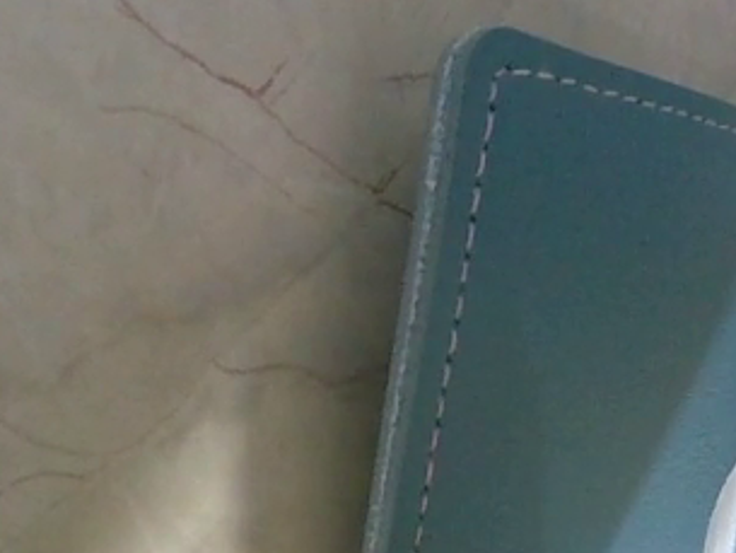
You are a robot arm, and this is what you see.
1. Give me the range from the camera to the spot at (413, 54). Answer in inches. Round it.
The spot at (413, 54) sits 3 inches from the camera.
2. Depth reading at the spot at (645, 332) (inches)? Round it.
Seen from the camera, the spot at (645, 332) lies at a depth of 4 inches.
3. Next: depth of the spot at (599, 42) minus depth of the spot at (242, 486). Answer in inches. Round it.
Subtracting the depth of the spot at (242, 486) from that of the spot at (599, 42) gives 1 inch.
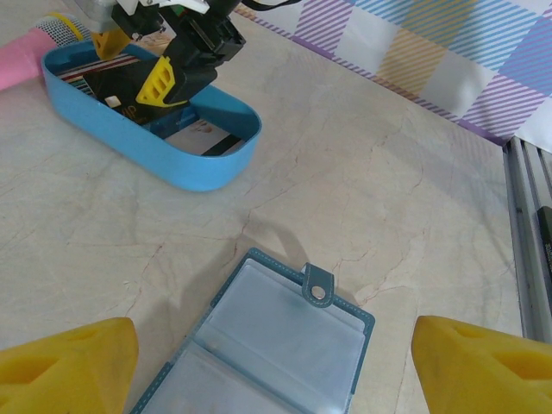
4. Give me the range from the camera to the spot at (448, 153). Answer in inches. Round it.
The spot at (448, 153) sits 19 inches from the camera.
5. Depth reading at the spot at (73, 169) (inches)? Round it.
Seen from the camera, the spot at (73, 169) lies at a depth of 10 inches.
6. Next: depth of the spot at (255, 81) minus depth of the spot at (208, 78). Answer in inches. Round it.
Subtracting the depth of the spot at (208, 78) from that of the spot at (255, 81) gives 7 inches.
